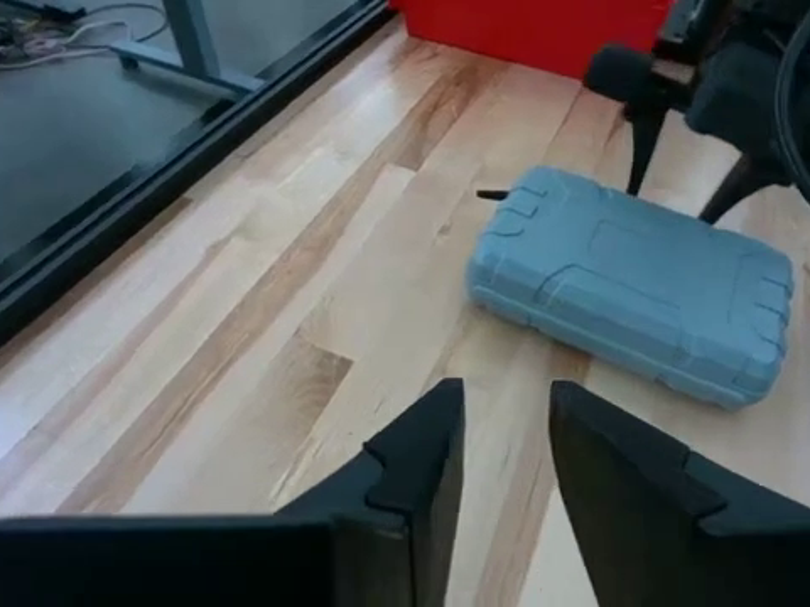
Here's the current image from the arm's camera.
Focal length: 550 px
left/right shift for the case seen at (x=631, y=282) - Right by 9 centimetres
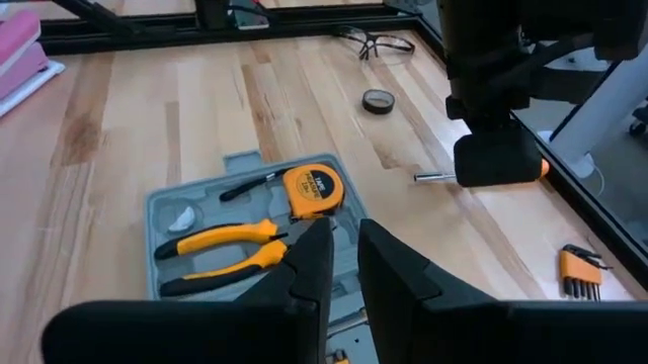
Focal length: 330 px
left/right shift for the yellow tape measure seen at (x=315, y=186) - Left by 2 centimetres
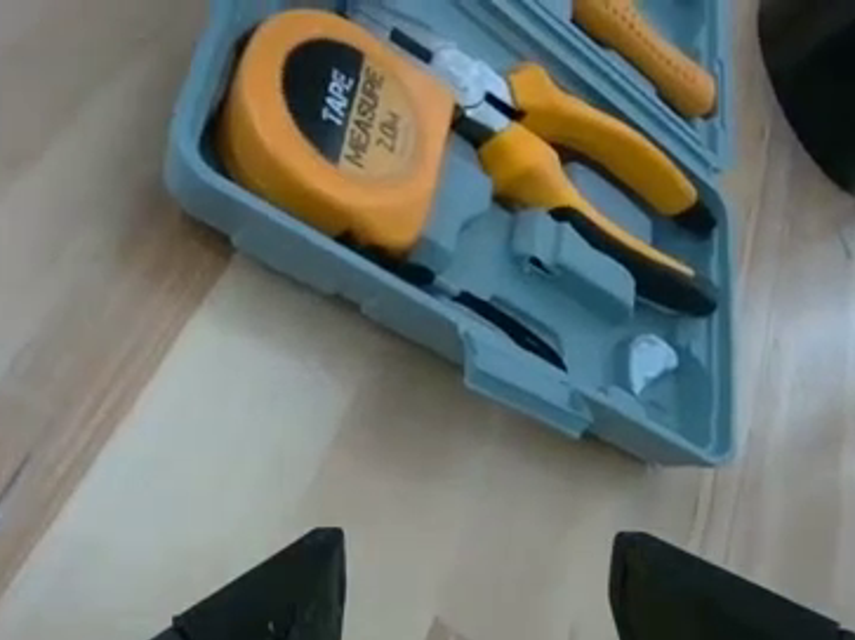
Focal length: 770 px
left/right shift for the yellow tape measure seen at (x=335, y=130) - Left by 3 centimetres
